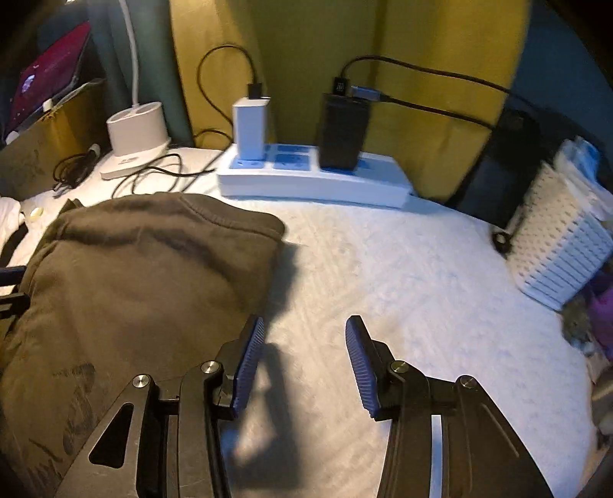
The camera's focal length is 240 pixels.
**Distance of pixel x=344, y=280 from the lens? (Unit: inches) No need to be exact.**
approximately 6 inches

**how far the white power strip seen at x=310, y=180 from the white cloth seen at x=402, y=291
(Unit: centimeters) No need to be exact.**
approximately 12 centimeters

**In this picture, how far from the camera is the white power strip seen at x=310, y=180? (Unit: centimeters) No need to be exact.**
approximately 20 centimeters

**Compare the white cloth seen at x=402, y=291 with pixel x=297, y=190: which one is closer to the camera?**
the white cloth seen at x=402, y=291

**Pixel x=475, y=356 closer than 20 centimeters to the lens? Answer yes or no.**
yes

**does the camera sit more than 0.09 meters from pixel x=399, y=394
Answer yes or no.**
no

